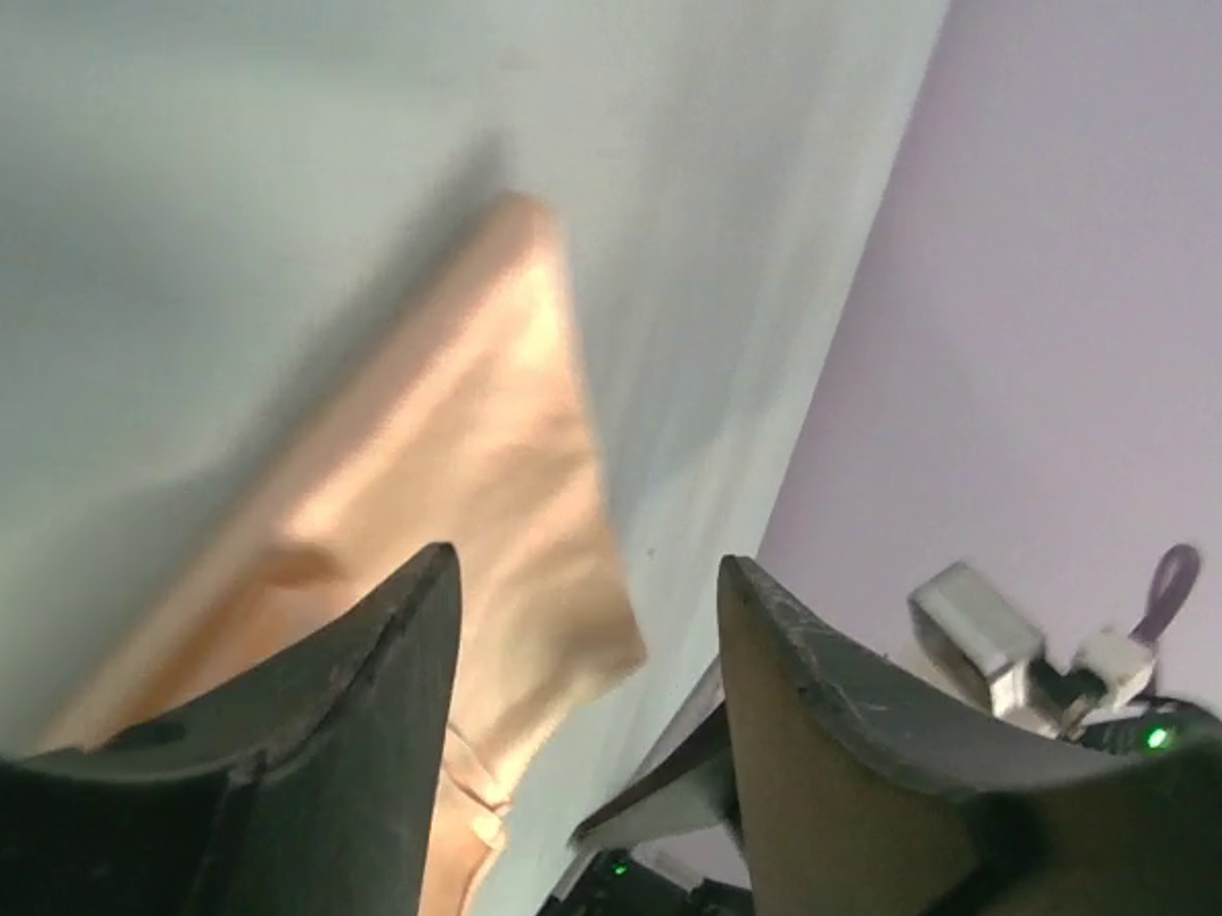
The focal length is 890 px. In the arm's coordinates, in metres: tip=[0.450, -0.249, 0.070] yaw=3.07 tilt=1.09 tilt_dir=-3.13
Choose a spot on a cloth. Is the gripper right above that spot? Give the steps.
Cloth: at (444, 450)
Going straight down, the gripper lands at: (352, 469)
Offset right in the picture ≈ 0.024 m
Offset up in the picture ≈ -0.016 m, ignoring height (the point only appears above the landing spot because of the viewpoint)
Picture right, in the arm's axes = (cos(yaw), sin(yaw)) = (cos(3.07), sin(3.07)) = (-0.997, 0.072)
Picture up, in the arm's axes = (-sin(yaw), cos(yaw)) = (-0.072, -0.997)
Move = offset right × picture right + offset up × picture up = 0.024 × (-0.997, 0.072) + (-0.016) × (-0.072, -0.997) = (-0.023, 0.018) m
New position = tip + move = (0.450, -0.249) + (-0.023, 0.018) = (0.427, -0.231) m
Distance to move = √((-0.023)² + 0.018²) = 0.029 m
Lined up (within 0.02 m)? 0.029 ≥ 0.02, so no
